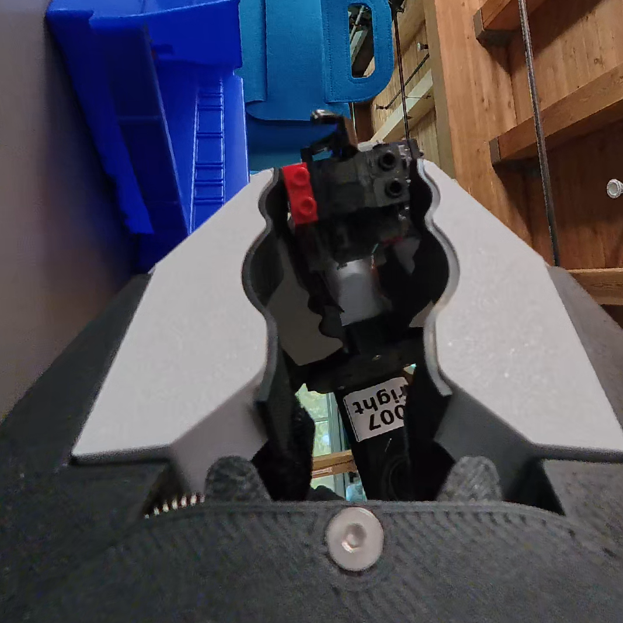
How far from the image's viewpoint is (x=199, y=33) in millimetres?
498

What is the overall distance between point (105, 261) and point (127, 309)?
28.1 centimetres

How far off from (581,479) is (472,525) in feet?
0.058

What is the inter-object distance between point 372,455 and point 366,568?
21.1 centimetres

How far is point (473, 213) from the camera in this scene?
0.340ft

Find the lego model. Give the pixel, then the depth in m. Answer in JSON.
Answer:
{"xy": [353, 189], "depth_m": 0.122}

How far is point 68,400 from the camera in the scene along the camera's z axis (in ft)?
0.251

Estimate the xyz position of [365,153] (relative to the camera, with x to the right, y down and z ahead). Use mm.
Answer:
(15, -45, 123)

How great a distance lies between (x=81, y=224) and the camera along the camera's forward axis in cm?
29.6

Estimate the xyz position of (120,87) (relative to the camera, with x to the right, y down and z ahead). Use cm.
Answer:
(-10.9, -13.1, 26.1)

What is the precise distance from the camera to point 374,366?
0.259 metres

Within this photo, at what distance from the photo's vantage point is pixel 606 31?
2.768 m

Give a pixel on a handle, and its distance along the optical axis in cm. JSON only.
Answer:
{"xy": [337, 41], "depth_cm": 62.3}

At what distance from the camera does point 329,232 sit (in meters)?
0.132

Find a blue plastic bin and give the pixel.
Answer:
[156,37]

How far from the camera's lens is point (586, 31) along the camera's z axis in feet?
9.702
